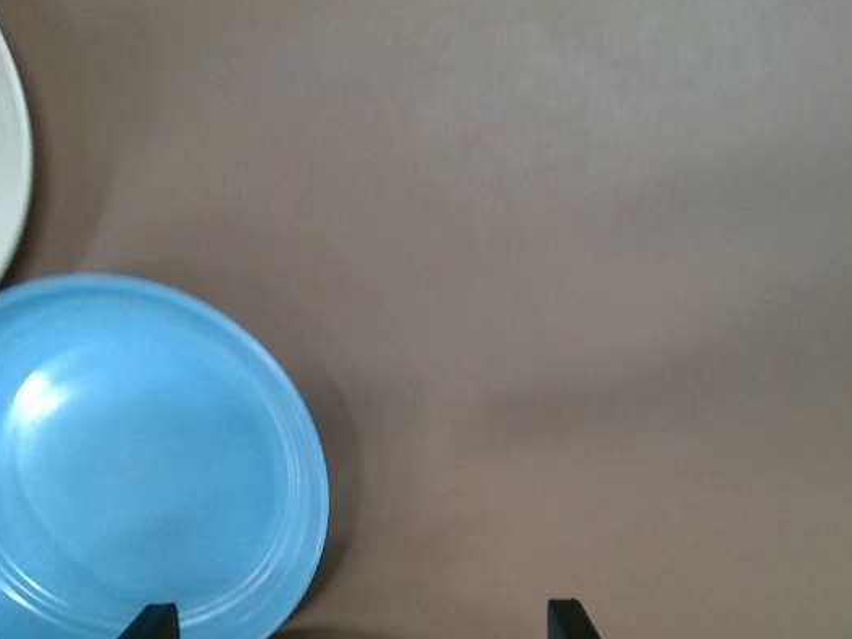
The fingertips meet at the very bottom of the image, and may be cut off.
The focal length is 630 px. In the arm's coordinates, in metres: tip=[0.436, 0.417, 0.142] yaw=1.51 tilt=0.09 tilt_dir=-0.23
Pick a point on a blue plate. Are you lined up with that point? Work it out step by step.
Blue plate: pixel (107, 454)
Where the gripper would land: (386, 450)
Offset right in the picture ≈ -0.133 m
Offset up in the picture ≈ -0.001 m
Picture right, in the arm's axes = (cos(yaw), sin(yaw)) = (cos(1.51), sin(1.51)) = (0.061, 0.998)
Picture up, in the arm's axes = (-sin(yaw), cos(yaw)) = (-0.998, 0.061)
Move = offset right * picture right + offset up * picture up = -0.133 * (0.061, 0.998) + (-0.001) * (-0.998, 0.061) = (-0.007, -0.133) m
New position = tip + move = (0.436, 0.417) + (-0.007, -0.133) = (0.429, 0.284) m
Distance to move = sqrt((-0.007)^2 + (-0.133)^2) = 0.133 m
Lined up (within 0.02 m)? 0.133 >= 0.02, so no
